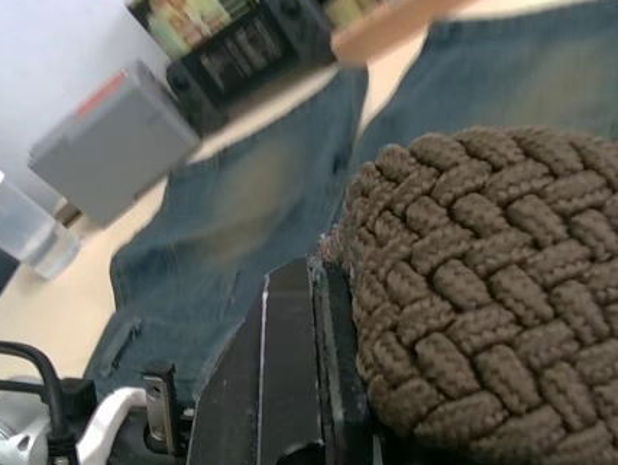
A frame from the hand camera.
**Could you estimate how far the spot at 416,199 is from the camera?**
about 0.066 metres

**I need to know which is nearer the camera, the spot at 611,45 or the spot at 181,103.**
the spot at 611,45

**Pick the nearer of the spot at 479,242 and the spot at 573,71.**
the spot at 479,242

